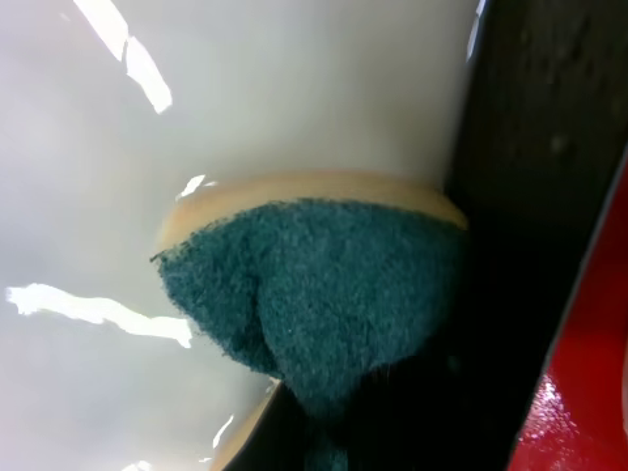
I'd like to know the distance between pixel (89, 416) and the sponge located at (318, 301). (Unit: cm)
approx. 8.0cm
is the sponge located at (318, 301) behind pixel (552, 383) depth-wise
no
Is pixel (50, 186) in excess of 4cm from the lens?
yes
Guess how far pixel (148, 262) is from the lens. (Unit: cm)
approx. 9.8cm
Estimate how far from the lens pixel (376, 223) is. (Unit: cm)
approx. 7.5cm
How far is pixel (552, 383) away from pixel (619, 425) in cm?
approx. 2.8cm
